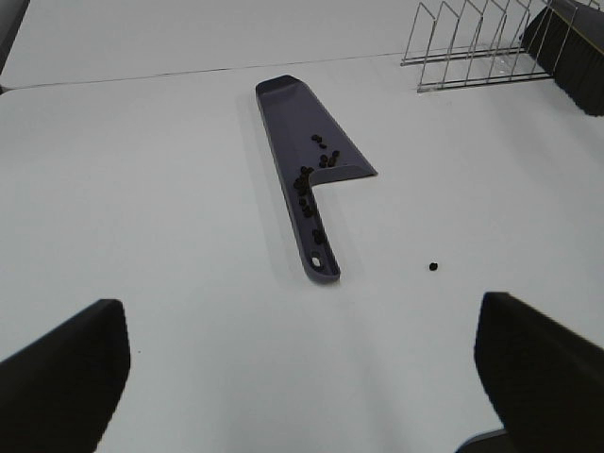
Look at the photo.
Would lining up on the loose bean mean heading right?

Yep.

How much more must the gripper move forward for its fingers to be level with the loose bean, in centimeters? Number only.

28.7

